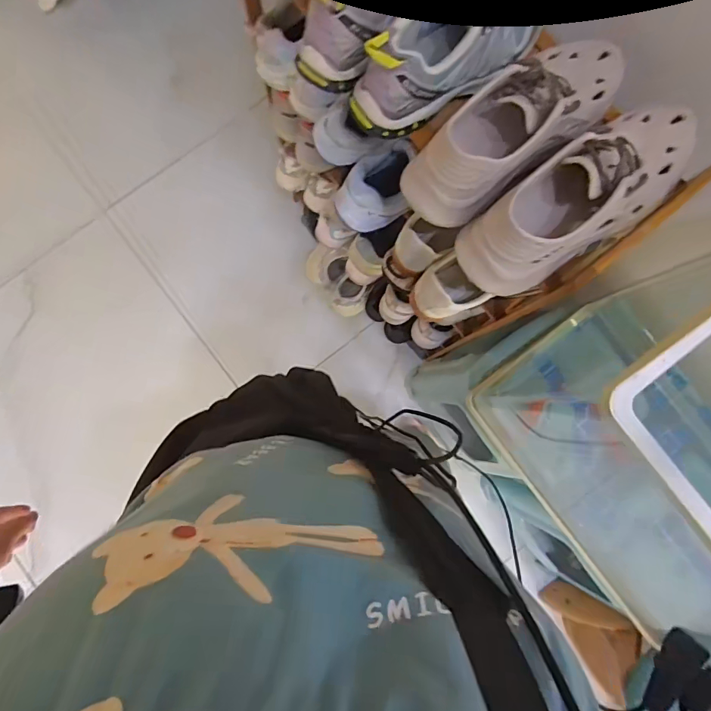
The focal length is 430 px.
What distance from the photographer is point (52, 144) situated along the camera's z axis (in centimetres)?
177.7

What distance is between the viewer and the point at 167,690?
166mm

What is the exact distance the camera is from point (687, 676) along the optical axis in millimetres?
364

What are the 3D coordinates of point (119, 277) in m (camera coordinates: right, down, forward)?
(-0.786, -0.260, 1.441)

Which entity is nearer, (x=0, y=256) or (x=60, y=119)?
(x=60, y=119)

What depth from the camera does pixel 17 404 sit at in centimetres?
136.8

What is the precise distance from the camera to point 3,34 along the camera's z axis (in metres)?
1.52

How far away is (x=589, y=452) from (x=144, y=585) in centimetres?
82.6

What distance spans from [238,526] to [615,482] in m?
0.80

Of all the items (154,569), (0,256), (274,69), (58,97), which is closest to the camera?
(154,569)

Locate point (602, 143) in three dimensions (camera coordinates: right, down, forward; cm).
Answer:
(24.8, -21.3, 43.6)

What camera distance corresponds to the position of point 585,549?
857mm

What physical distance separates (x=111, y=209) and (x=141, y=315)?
350mm

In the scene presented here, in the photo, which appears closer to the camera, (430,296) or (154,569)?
(154,569)

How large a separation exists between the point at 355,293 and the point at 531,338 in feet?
1.82

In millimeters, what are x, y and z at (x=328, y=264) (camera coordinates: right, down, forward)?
(-78, -264, 1255)

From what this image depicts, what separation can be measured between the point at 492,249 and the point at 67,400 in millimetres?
1433

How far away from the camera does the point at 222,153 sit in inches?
61.80

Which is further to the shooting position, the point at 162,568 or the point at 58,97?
the point at 58,97

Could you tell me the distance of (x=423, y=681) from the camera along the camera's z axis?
19.5 cm

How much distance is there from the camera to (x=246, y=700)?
0.17 meters

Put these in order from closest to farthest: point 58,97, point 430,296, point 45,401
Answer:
point 430,296, point 45,401, point 58,97

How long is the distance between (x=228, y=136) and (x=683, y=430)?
1.62m
